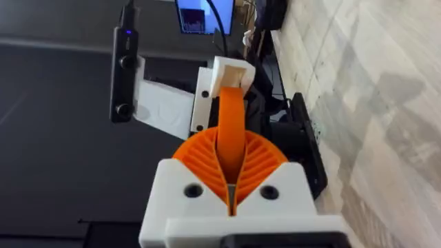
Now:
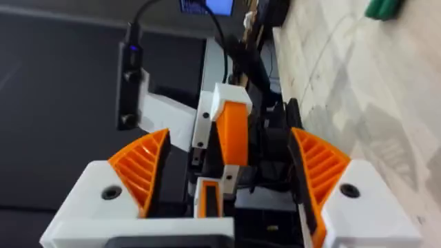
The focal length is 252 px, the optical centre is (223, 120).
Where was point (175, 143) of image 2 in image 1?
[174, 132]
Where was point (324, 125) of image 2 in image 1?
[334, 110]
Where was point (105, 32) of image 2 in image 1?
[108, 59]
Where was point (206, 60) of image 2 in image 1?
hidden
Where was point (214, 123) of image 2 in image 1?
[214, 100]
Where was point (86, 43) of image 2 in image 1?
[89, 69]
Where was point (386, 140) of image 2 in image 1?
[407, 105]
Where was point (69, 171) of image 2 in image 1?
[70, 198]
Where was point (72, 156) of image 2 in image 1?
[73, 181]
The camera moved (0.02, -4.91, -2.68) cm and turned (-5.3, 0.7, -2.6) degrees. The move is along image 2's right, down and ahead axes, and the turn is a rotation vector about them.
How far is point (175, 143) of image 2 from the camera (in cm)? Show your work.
Match in image 1: (174, 132)
Lens distortion: small
With the camera's turn undone = (174, 132) rotated by (5.3, -0.7, 2.6) degrees = (171, 106)
Disparity in y = 106 - 143 = -37 px
Pixels from centre = 106 - 120 = -14 px
Depth = (focal length * move down - pixels from centre * move ahead) / disparity = (252 * (-4.91) - (-14) * (-2.68)) / (-37) = (-1237.32 - 37.52) / (-37) = -1274.84 / (-37) = 34.5 cm
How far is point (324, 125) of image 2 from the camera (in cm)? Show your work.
Match in image 1: (334, 110)
Lens distortion: small
With the camera's turn undone = (334, 110) rotated by (5.3, -0.7, 2.6) degrees = (332, 92)
Disparity in y = 92 - 125 = -33 px
Pixels from centre = 92 - 120 = -28 px
Depth = (focal length * move down - pixels from centre * move ahead) / disparity = (252 * (-4.91) - (-28) * (-2.68)) / (-33) = (-1237.32 - 75.04) / (-33) = -1312.36 / (-33) = 39.8 cm
